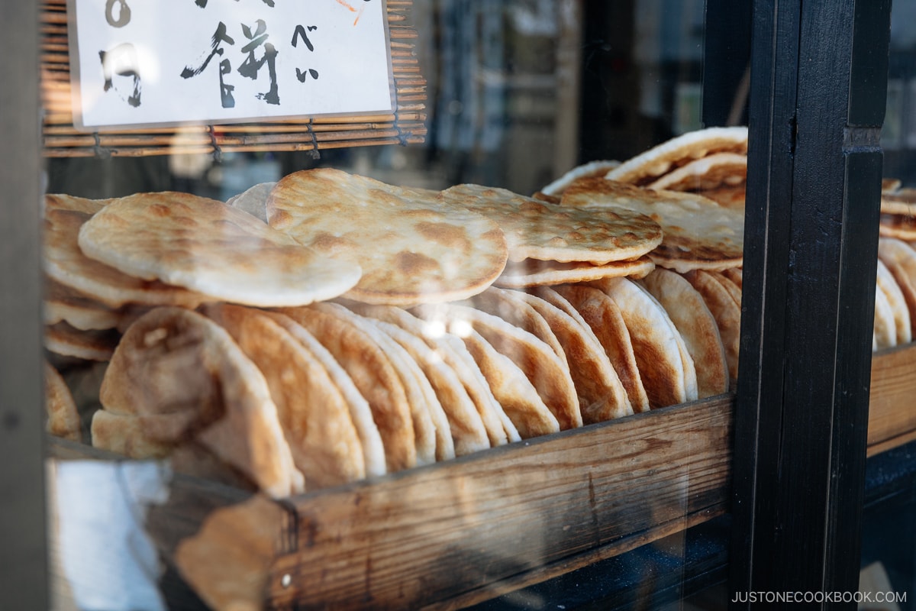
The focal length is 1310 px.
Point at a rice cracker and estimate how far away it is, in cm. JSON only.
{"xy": [211, 252], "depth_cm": 80.1}
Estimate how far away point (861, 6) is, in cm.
105.8
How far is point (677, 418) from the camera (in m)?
0.996
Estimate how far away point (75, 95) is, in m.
0.784
